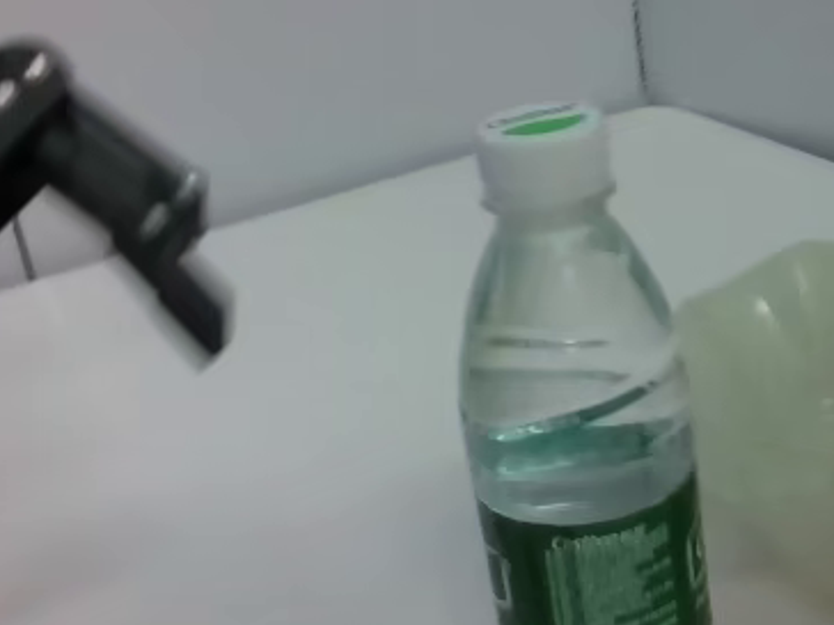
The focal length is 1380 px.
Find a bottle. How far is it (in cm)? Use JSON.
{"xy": [580, 470], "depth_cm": 33.4}
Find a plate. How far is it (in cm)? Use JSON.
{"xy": [809, 367], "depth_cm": 52.3}
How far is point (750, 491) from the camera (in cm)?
46.5
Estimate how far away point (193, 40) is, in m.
0.772
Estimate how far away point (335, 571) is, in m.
0.474
